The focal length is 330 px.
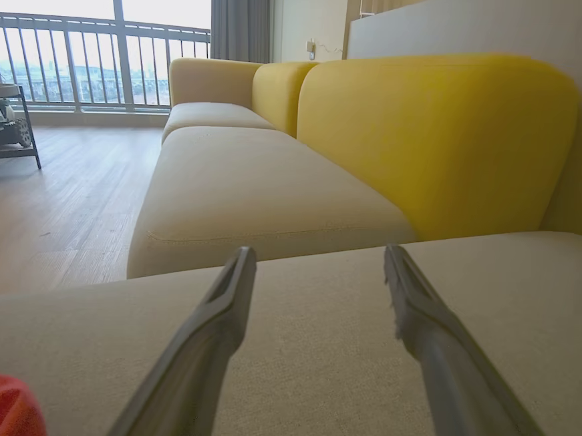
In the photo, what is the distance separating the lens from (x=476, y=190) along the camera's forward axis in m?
0.667

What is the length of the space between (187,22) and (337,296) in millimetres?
3906

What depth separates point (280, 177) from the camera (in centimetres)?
85.4

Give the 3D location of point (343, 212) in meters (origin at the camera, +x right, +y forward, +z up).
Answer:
(0.113, 0.686, 0.011)

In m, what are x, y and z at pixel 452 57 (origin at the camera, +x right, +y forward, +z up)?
(0.364, 0.716, 0.365)

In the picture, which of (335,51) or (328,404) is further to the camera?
(335,51)

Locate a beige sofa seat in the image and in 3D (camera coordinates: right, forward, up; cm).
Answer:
(250, 187), at (-8.9, 76.3, 6.8)

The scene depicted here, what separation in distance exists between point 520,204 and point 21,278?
4.542ft

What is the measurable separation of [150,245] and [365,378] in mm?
455

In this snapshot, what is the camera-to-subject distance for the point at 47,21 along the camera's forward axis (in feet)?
10.408

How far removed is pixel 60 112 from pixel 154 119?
2.848 feet

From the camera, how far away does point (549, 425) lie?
210 millimetres

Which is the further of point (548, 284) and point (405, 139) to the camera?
point (405, 139)

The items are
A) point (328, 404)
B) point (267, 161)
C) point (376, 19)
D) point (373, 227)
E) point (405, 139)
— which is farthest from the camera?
point (376, 19)

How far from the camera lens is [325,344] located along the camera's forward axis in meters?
0.282

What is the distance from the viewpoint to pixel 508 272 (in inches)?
16.18

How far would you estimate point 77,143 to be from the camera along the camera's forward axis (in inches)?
105.44

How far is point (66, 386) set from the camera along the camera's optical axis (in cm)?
24.4

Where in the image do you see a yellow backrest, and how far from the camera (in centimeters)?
(438, 140), 68.4 centimeters
